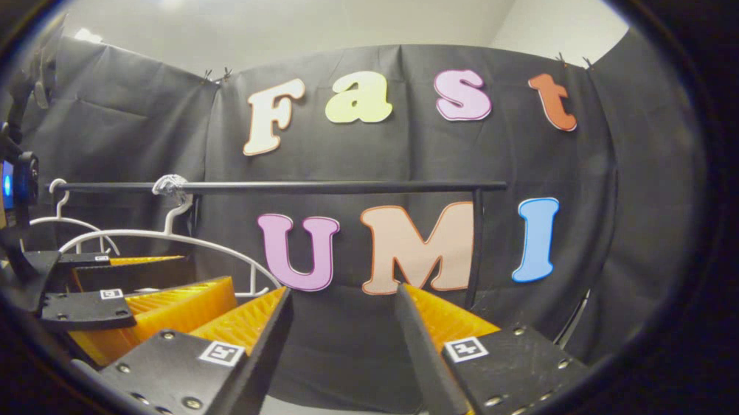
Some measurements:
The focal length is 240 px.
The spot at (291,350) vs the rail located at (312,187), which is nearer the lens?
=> The rail located at (312,187) is closer to the camera.
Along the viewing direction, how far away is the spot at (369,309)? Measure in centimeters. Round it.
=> The depth is 69 centimeters.
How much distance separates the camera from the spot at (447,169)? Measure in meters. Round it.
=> Roughly 0.67 meters from the viewpoint.
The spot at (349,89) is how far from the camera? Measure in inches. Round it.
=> 30 inches.
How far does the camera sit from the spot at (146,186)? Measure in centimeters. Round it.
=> Its depth is about 23 centimeters.
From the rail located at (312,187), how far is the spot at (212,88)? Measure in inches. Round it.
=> It comes to 48 inches.
